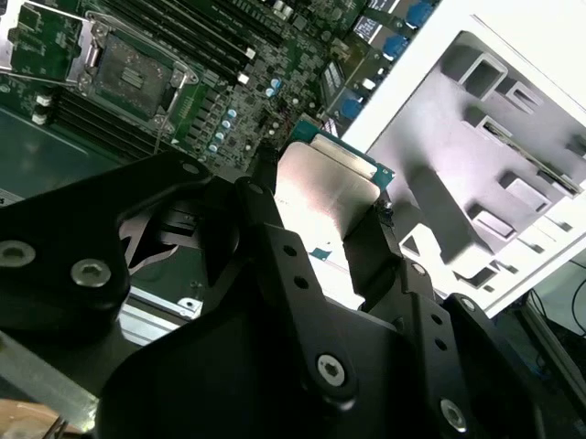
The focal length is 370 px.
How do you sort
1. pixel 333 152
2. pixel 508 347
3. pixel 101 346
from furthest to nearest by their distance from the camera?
pixel 333 152
pixel 508 347
pixel 101 346

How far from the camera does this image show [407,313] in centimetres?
9.4

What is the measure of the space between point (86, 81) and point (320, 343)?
13.93 inches

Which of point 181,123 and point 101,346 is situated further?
point 181,123

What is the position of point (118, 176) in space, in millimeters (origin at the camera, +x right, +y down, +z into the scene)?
(-43, -10, 89)

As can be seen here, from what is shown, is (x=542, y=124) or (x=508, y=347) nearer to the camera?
(x=508, y=347)

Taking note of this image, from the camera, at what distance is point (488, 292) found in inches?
19.42

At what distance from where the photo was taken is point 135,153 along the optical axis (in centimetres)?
36.7

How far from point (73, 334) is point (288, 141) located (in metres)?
0.095

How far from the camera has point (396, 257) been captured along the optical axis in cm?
12.4

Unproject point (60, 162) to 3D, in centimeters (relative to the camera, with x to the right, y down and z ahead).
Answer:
(-22.7, -5.5, 35.5)

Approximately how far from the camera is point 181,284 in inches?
11.39

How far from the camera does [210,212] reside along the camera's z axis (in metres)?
0.102

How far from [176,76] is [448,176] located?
0.961ft

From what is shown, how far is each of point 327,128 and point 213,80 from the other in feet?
0.378

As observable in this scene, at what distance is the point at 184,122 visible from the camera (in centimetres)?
34.9

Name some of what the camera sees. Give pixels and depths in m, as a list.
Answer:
- cpu (325, 196): 0.145 m

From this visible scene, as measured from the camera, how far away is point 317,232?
0.154 m
